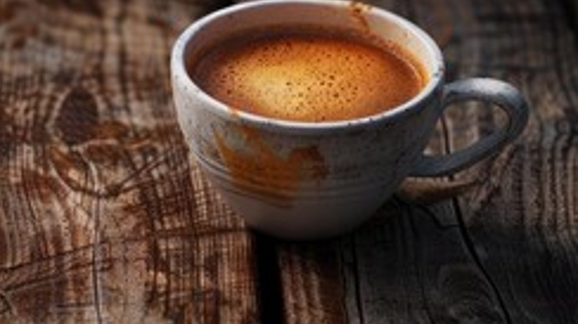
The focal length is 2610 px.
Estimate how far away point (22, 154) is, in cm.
89.0
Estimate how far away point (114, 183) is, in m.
0.870
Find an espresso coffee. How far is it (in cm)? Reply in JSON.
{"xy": [309, 74], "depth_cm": 83.2}
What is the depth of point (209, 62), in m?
0.840
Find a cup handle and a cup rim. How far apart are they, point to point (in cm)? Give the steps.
Cup handle: pixel (486, 143), depth ≈ 82.2 cm
Cup rim: pixel (309, 124), depth ≈ 78.2 cm
Difference across the image ≈ 6.2 cm
Depth difference = 82.2 - 78.2 = 4.0 cm
Distance = √(difference across the image² + depth difference²) = √(6.2² + 4.0²) = 7.4 cm
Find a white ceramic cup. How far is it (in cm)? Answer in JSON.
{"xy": [332, 150], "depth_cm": 78.6}
